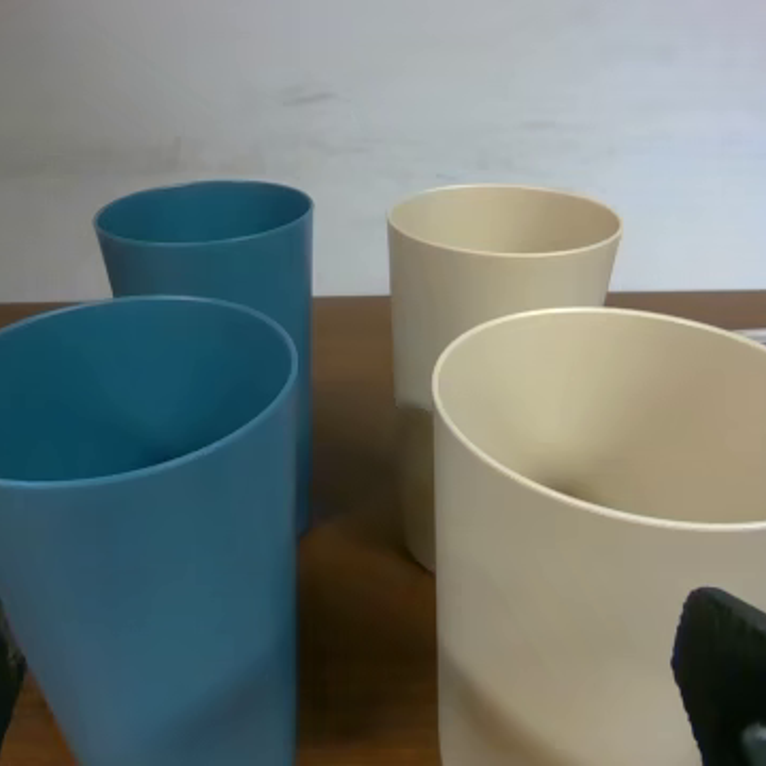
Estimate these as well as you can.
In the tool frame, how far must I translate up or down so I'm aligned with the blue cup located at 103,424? down: 1.2 in
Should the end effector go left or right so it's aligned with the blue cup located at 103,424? left
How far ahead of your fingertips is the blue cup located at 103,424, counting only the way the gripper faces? around 4.4 in
